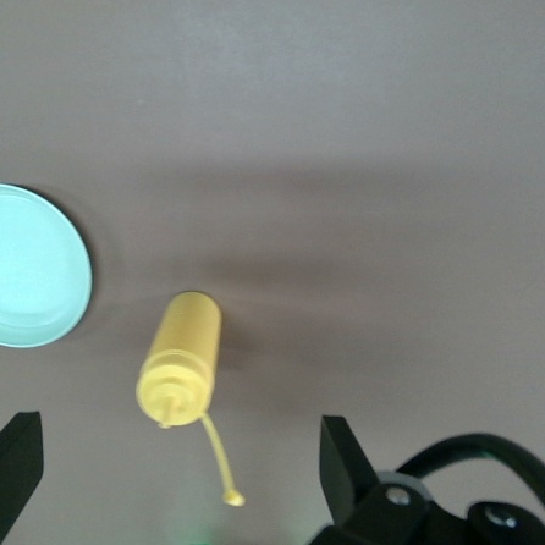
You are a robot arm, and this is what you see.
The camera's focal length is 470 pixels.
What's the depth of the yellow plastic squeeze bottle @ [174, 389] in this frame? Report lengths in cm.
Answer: 39.5
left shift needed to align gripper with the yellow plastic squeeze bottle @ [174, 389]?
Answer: yes
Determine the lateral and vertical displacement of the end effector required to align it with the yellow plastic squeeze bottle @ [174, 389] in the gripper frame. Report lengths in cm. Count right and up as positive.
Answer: [-2.3, -8.0]
